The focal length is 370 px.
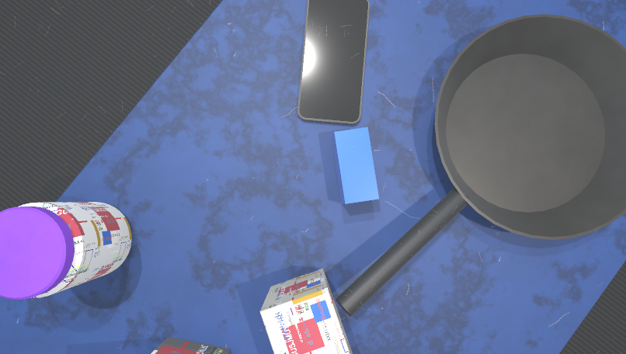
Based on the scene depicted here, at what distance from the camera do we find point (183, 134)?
1.421ft

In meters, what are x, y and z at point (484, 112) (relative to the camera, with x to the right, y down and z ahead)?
(0.199, -0.074, 0.435)

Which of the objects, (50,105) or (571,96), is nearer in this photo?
(571,96)

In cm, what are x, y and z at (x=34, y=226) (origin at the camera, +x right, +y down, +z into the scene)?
(-23.1, 4.1, 31.0)

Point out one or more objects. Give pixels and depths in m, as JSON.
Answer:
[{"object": "jar", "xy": [52, 247], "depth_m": 0.309}, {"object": "pan", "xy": [530, 137], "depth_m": 0.434}, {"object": "phone", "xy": [333, 58], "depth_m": 0.433}, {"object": "block", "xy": [354, 165], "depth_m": 0.387}]

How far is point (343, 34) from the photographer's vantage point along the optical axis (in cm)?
43.5

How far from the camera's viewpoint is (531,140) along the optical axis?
43.4cm

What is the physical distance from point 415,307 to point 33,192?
110.1cm

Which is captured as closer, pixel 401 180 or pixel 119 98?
pixel 401 180

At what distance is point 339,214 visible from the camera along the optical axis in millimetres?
430

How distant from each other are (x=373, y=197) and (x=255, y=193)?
5.36 inches

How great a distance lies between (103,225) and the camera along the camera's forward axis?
14.55 inches

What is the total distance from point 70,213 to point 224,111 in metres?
0.188

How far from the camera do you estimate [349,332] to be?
0.422 m

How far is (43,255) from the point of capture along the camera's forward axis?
30.8cm

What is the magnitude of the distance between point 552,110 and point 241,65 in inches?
14.44

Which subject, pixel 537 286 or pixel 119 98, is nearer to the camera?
pixel 537 286

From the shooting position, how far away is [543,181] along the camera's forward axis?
431 millimetres
